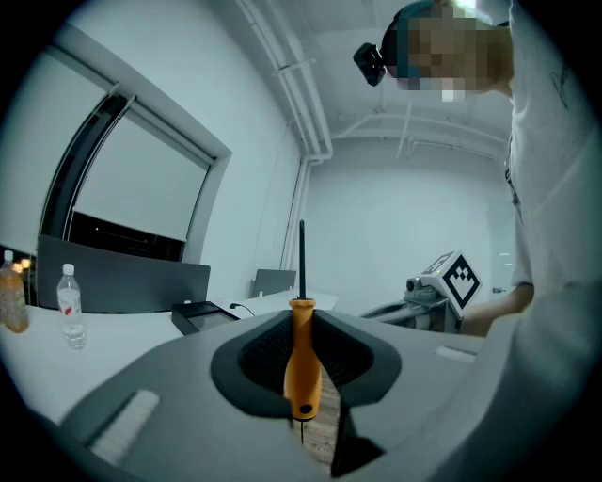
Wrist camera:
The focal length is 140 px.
(1) depth from camera for the spot at (310,117)
In m, please.
Solution: Somewhere near 1.45 metres.
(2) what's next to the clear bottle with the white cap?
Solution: a bottle of orange-brown drink is next to it, on the left.
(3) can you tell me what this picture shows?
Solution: a gripper holds an orange-handled screwdriver upright in a white room with desks, bottles and dark screens or panels, while a person wearing a cap with a device on it leans in from the right.
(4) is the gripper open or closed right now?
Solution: it's closed around the thing it's holding.
(5) What distance separates the screwdriver at (304,368) from the camera? In m, please.
Solution: Depth: 0.09 metres.
